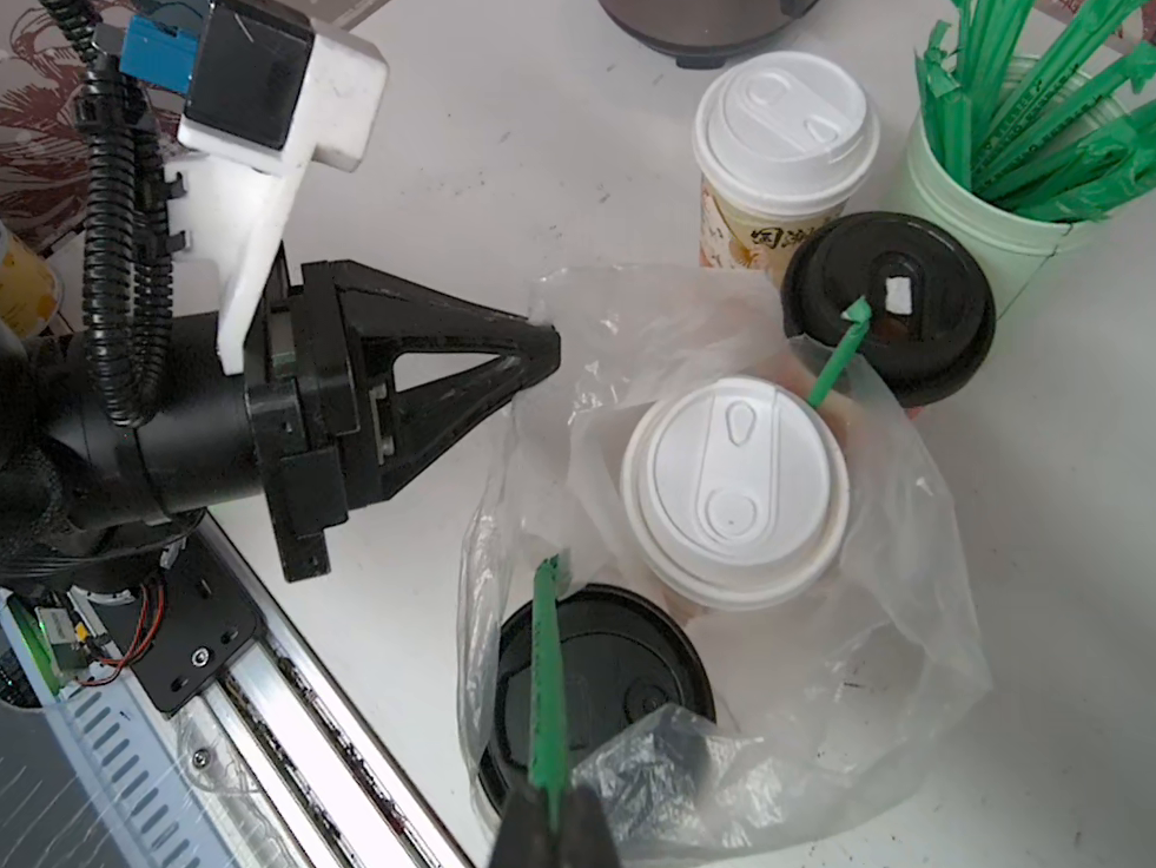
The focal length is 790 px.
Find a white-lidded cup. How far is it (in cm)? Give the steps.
Pixel: (783, 125)
Edge pixels: (698, 164), (872, 164)
Apparent size = 872 − 698 = 174 px
Actual size ≈ 8.1 cm
Depth = focal length × actual size ÷ apparent size = 790 × 8.1 ÷ 174 = 36.8 cm
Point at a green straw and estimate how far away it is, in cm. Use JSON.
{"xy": [860, 311], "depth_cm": 30.7}
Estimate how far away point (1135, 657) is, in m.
0.436
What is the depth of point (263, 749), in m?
0.451
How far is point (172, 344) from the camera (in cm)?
23.5
